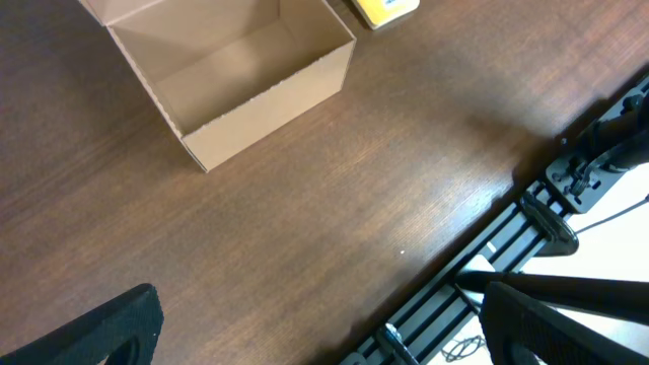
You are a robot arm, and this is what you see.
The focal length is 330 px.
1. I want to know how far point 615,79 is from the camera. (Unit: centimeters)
47.4 cm.
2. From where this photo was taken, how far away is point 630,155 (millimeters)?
369 mm.
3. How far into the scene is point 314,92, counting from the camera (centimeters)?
37.0 cm.
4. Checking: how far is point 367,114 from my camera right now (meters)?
0.415 m.
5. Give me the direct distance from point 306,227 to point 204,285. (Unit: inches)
4.9 in.
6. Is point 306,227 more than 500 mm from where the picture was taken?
Nope.
